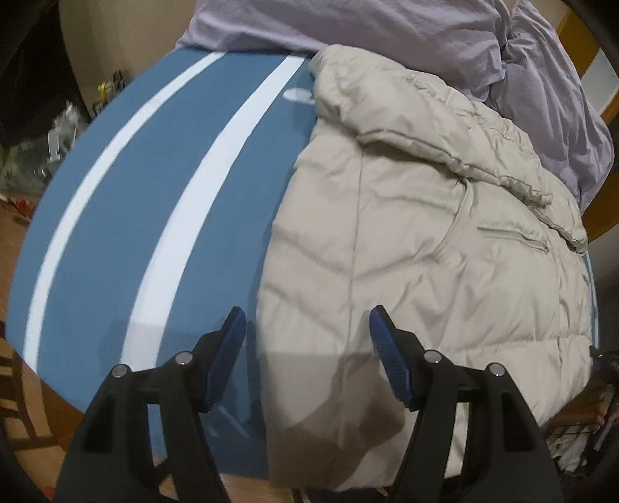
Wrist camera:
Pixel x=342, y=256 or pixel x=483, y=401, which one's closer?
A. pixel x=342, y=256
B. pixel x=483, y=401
B.
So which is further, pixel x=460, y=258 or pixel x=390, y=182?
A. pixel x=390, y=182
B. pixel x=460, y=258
A.
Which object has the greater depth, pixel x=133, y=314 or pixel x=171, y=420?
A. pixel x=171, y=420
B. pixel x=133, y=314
B.
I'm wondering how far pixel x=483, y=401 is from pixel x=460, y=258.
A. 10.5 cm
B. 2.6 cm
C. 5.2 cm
A.
